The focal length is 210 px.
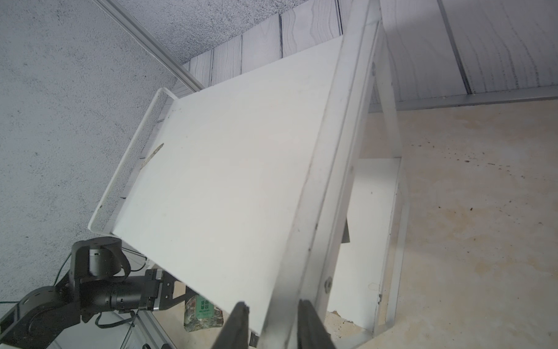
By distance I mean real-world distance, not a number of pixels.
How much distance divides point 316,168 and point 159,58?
75.6 cm

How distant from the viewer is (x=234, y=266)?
0.403 feet

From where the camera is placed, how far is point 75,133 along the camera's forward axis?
20.81 inches

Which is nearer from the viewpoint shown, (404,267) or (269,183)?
(269,183)

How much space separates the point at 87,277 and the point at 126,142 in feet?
1.344

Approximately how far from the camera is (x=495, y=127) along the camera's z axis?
366mm

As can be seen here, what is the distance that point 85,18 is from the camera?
53.3cm

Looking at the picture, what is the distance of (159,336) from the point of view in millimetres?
571

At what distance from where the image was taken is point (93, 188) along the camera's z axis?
0.563 metres

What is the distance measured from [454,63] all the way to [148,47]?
76.1 centimetres

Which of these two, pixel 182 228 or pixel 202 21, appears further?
pixel 202 21

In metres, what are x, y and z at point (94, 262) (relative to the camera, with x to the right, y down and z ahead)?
(-0.301, 0.133, 0.322)

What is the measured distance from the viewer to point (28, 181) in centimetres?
47.3

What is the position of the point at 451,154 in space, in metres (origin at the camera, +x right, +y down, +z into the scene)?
(0.312, -0.032, 0.384)

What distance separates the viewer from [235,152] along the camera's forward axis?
0.167 m

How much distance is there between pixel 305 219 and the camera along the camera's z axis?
8.9cm

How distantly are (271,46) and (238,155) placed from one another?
436 mm

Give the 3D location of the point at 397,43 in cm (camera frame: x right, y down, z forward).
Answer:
(21.6, -22.3, 39.9)

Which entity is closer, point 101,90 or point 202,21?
point 202,21

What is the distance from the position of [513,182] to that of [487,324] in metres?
0.200

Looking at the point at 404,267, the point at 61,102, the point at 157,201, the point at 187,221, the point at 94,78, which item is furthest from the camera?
the point at 94,78

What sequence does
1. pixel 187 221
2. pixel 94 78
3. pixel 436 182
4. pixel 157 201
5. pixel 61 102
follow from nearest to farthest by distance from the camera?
pixel 187 221, pixel 157 201, pixel 436 182, pixel 61 102, pixel 94 78

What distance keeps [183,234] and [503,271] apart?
0.418 m
